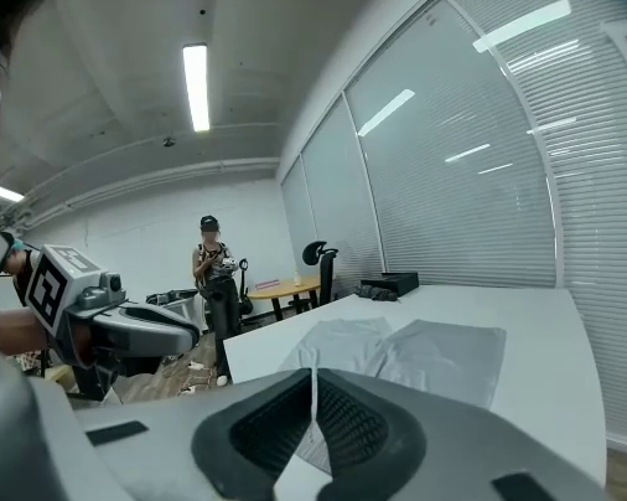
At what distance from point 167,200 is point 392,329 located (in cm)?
362.3

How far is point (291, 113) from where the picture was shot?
2.33 metres

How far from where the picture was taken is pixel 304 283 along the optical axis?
1764 millimetres

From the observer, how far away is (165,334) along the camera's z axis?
140 millimetres

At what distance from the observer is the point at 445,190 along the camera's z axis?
33.30 inches

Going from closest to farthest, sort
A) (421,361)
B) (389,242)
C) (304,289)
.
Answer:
(421,361), (389,242), (304,289)

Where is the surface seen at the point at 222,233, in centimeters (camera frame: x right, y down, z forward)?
(-152.0, -29.9, 298.4)

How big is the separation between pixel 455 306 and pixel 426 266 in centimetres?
51.3

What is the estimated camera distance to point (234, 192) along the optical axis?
3.12 metres

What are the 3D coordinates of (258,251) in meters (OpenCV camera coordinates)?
(-0.947, 0.003, 3.163)

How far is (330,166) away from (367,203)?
0.65m

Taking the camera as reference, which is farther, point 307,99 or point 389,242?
point 307,99

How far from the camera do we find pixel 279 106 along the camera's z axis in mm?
2683

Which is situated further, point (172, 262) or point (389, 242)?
point (172, 262)

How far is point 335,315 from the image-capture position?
0.76 meters

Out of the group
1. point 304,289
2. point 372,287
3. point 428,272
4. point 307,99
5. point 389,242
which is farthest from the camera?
point 307,99

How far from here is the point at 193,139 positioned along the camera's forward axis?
2.72 meters

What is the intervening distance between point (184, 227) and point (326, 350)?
3216mm

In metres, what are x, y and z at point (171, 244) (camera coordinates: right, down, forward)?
(-2.303, -0.138, 2.662)

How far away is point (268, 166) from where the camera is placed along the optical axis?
3.11 metres

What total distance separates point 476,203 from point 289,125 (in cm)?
258.8

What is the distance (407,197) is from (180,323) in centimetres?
123.8

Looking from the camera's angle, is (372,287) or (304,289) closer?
(372,287)
